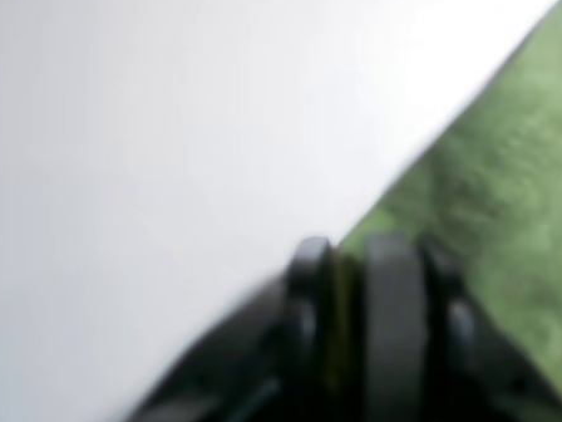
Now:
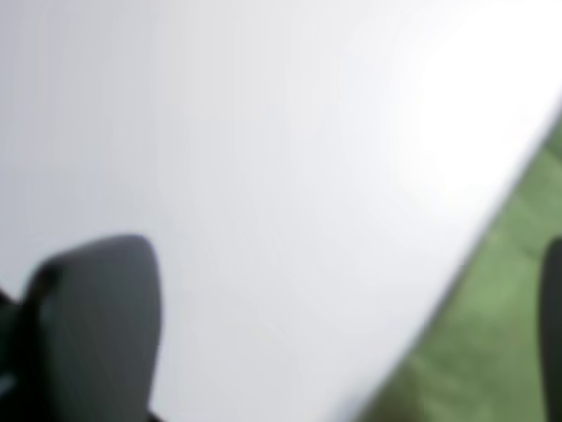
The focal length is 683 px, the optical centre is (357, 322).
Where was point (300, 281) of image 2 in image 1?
hidden
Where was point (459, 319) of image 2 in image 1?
hidden
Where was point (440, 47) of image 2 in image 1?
[483, 2]
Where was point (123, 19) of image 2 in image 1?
out of view
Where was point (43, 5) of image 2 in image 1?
out of view
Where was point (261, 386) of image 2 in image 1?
out of view
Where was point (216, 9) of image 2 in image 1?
out of view
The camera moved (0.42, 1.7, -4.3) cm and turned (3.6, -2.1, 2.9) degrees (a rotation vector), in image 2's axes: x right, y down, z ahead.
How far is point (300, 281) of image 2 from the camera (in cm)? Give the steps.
In image 1: hidden, so can't triangulate
Depth by eye ≈ 16.1 cm
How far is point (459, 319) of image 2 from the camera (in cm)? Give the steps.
In image 1: hidden, so can't triangulate
Depth by eye ≈ 16.5 cm
